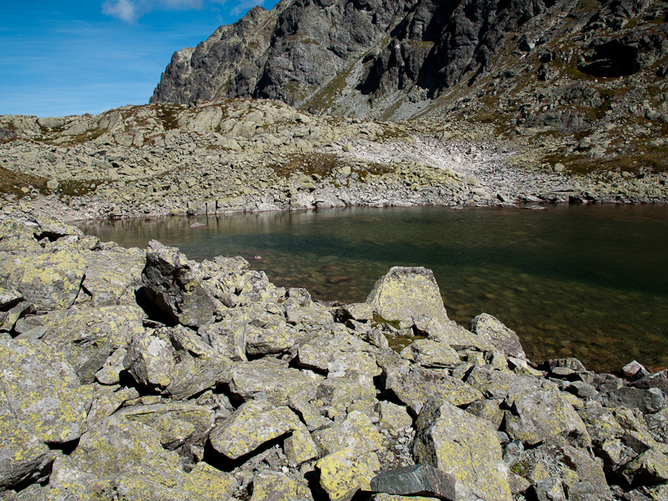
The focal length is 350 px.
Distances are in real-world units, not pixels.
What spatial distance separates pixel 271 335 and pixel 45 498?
5460 millimetres

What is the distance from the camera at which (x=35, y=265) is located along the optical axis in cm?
914

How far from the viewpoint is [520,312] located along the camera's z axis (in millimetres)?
17490

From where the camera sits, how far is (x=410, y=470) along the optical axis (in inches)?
189

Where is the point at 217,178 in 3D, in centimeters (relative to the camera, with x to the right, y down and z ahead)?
(-2195, -1370, 6593)

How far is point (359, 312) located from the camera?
12.7m

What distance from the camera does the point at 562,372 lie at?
1085 centimetres

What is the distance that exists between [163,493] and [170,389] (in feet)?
8.30

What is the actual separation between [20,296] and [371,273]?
19290 mm

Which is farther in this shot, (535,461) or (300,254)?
(300,254)

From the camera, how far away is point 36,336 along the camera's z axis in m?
7.40

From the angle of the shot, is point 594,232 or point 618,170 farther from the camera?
point 618,170

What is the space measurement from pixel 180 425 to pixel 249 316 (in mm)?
4456

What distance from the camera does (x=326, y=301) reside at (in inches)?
768

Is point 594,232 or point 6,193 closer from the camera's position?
point 594,232

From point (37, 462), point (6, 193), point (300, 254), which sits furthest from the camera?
point (6, 193)

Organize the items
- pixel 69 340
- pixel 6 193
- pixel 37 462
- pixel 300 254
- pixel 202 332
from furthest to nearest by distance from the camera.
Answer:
pixel 6 193, pixel 300 254, pixel 202 332, pixel 69 340, pixel 37 462

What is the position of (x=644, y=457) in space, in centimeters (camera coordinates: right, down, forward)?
(525, 350, 582)

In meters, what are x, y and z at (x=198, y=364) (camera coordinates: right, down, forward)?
(-2.80, 2.35, 7.23)

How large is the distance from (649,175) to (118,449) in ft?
293

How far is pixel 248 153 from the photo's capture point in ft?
248

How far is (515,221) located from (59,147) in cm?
8986

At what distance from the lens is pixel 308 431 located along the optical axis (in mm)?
6081
